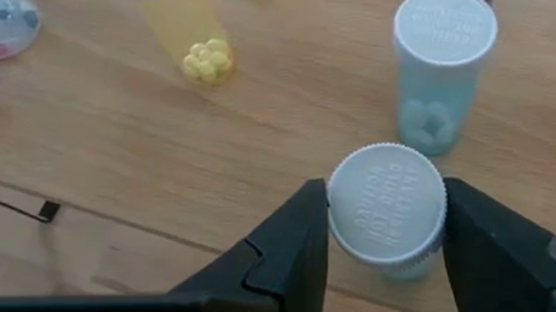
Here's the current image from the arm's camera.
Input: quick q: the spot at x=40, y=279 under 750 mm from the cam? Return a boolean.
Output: True
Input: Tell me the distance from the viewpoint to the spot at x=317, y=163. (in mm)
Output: About 173 mm.
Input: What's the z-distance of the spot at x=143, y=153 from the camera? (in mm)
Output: About 190 mm.
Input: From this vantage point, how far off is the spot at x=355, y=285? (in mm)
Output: About 153 mm.
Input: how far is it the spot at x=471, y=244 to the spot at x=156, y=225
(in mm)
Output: About 123 mm.
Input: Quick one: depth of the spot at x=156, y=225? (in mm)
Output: About 176 mm.
